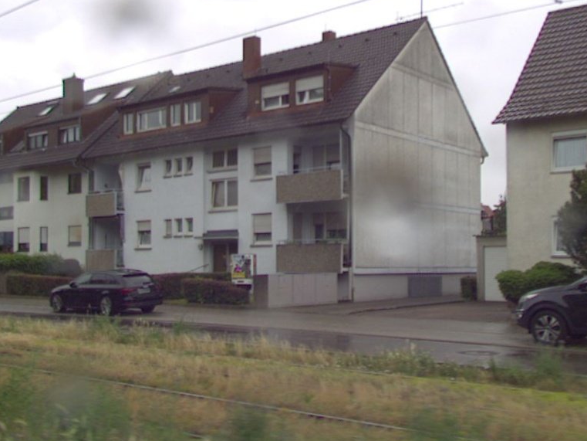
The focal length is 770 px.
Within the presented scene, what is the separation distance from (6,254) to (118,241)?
847 centimetres

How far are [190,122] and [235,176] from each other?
4806 mm

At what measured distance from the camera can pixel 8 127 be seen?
52841mm

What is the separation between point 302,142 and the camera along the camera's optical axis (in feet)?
105

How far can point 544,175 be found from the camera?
25020 millimetres

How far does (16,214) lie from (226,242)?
15.7 metres

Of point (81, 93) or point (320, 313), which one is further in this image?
point (81, 93)

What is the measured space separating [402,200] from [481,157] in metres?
8.27

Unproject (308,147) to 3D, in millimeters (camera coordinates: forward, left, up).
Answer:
(32799, -604, 3003)

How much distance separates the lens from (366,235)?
30.1m

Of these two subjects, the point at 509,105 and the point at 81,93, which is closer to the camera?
the point at 509,105

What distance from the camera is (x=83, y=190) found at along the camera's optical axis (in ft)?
133

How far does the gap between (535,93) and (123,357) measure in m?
18.4

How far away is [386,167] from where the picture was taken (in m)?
31.5

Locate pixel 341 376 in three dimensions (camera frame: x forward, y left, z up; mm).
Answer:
(10958, -678, -2166)

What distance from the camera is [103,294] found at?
78.3 ft

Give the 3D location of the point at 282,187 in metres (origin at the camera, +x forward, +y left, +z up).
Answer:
(31.06, 0.46, 1.29)

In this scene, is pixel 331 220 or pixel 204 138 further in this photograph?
pixel 204 138

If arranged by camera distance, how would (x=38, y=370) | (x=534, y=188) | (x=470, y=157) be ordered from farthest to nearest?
(x=470, y=157), (x=534, y=188), (x=38, y=370)

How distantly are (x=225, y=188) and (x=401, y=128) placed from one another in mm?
8131

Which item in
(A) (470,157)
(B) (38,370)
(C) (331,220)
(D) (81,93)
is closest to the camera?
(B) (38,370)

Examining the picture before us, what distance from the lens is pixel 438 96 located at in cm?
3519

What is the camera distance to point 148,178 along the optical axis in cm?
3777
